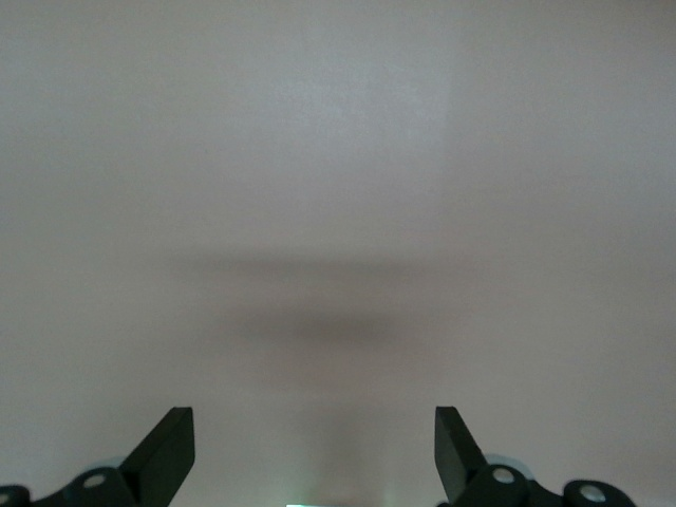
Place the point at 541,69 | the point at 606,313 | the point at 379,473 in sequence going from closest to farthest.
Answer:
the point at 541,69, the point at 606,313, the point at 379,473

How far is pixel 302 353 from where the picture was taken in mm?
607

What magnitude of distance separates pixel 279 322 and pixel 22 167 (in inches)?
15.70

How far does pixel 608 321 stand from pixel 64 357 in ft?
2.660

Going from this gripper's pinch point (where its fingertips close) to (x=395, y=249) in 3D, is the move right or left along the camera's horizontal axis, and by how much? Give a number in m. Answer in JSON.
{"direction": "right", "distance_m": 0.087}

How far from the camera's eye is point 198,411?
0.623 metres

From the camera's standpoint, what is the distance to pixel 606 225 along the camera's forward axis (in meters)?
0.578

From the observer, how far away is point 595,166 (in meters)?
0.559

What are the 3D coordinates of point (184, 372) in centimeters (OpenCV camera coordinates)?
(-23.4, 17.0, 60.8)

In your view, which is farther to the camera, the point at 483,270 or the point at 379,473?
the point at 379,473

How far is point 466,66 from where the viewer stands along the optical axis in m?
0.525

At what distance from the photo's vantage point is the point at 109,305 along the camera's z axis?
582 millimetres

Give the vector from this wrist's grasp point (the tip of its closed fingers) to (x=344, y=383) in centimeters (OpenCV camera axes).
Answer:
(1.6, 12.8, 45.6)

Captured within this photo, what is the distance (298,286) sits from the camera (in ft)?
1.916

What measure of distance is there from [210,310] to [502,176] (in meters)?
0.449

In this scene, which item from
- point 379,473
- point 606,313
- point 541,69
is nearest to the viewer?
point 541,69

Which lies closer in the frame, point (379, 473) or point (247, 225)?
point (247, 225)

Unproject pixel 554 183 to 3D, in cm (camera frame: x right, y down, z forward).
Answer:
(29.4, -10.4, 56.2)

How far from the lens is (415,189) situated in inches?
22.01

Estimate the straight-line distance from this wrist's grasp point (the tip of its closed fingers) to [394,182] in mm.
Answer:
433

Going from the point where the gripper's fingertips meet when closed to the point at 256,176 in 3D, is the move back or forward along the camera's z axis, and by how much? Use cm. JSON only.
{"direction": "forward", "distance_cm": 38.4}

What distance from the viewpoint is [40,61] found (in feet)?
1.671

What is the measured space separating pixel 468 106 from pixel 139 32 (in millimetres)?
427

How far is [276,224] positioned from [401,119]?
21.9 centimetres

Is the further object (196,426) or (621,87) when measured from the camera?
(196,426)

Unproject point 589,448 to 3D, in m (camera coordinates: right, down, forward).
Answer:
(0.403, 0.309, 0.658)

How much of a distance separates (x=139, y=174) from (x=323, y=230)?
0.256 metres
